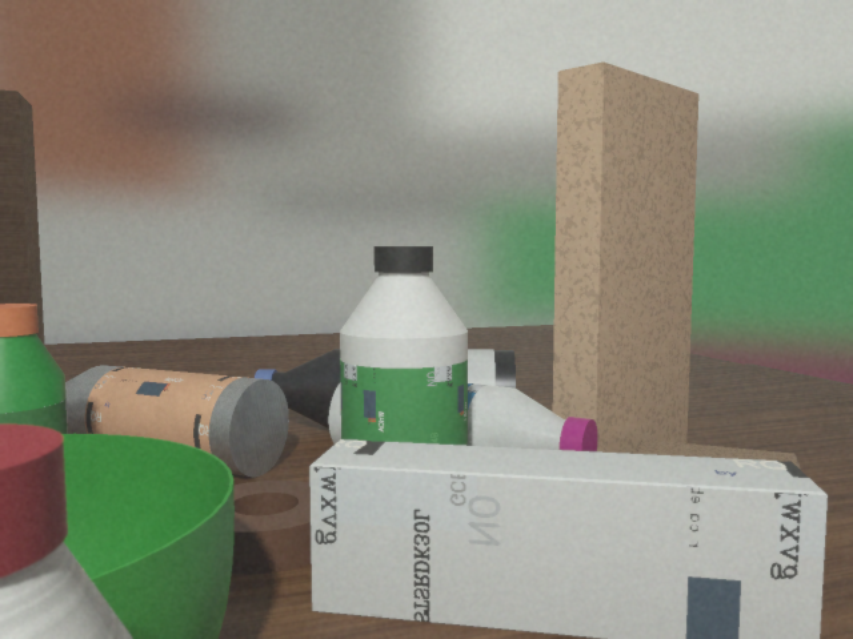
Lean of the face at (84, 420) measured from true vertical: 1 deg
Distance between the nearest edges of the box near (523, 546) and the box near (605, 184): 14.2 cm
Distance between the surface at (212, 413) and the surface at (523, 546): 23.3 cm
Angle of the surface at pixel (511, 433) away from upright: 16 deg
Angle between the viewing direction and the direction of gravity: 84 deg
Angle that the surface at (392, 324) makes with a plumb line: 35 deg
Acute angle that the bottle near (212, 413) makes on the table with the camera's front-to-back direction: 66 deg
